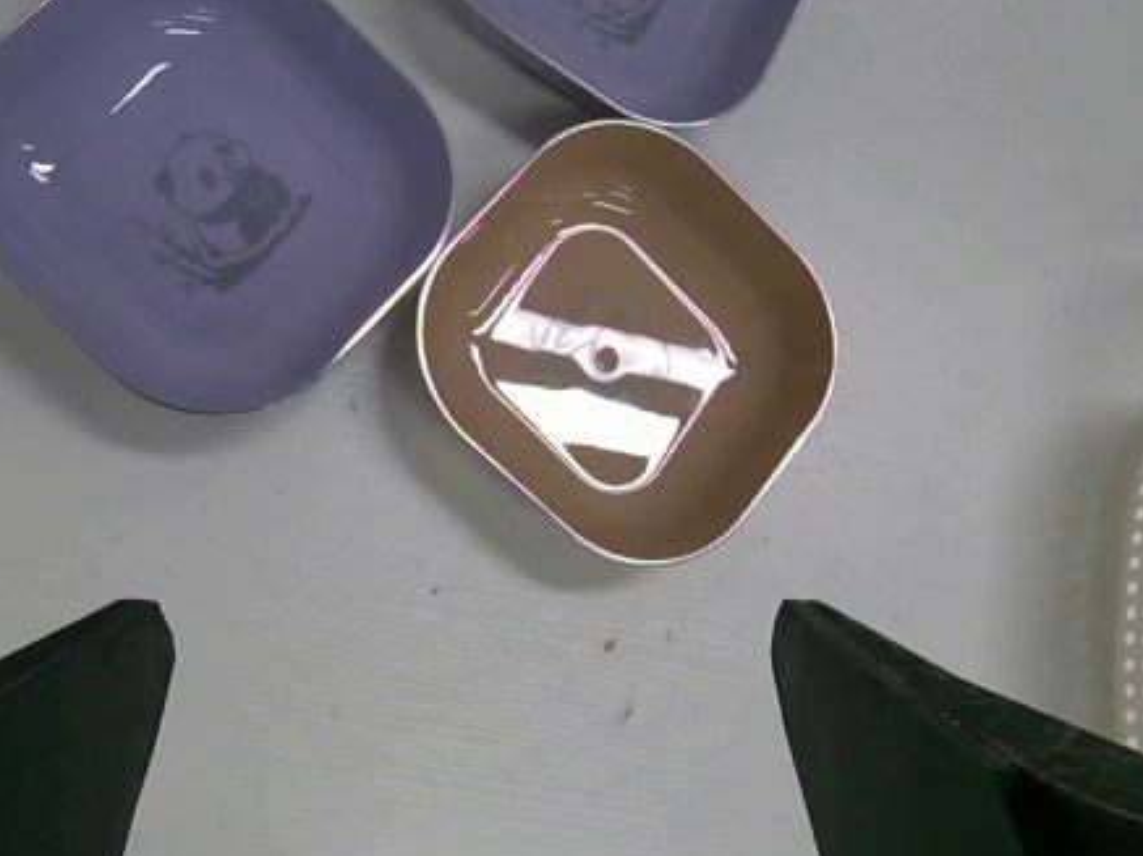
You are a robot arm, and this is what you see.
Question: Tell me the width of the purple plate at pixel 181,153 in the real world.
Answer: 14.2 centimeters

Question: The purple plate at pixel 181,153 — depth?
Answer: 35.7 centimeters

